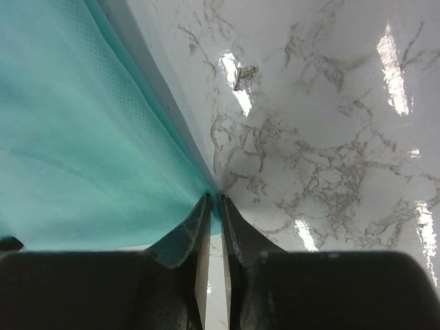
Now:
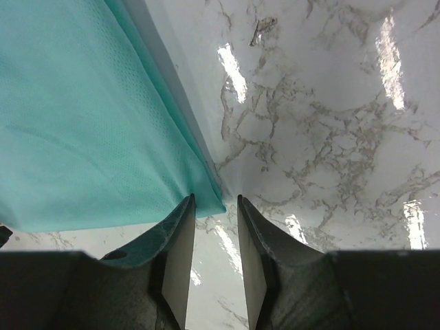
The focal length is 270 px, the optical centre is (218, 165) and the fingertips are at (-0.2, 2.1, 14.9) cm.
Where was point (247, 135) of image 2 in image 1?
[238, 169]
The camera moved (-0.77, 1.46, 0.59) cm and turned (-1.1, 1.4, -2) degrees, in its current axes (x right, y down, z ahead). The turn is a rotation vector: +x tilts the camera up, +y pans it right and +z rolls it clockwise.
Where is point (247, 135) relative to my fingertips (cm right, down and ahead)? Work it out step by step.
In image 1: (238, 169)
Lens distortion: small
Without the rotation = (238, 169) rotated by (1.1, -1.4, 2) degrees = (231, 164)
Shift in y = 164 - 135 = 29 px
Pixels from centre = 164 - 165 = -1 px
Depth = (focal length · move down - pixels from centre · move ahead) / shift = (270 · 1.46 - (-1) · 0.59) / 29 = (394.2 - (-0.59)) / 29 = 394.79 / 29 = 13.6 cm
Right of the camera = (x - centre x) · depth / focal length = (247 - 218) · 13.6 / 270 = 1.5 cm
Down from the camera = (y - centre y) · depth / focal length = (135 - 165) · 13.6 / 270 = -1.5 cm
Offset = (right, down, depth) - fingertips = (1.5, -1.5, 13.6) - (-0.2, 2.1, 14.9) = (1.7, -3.6, -1.3) cm
Between the fingers? no
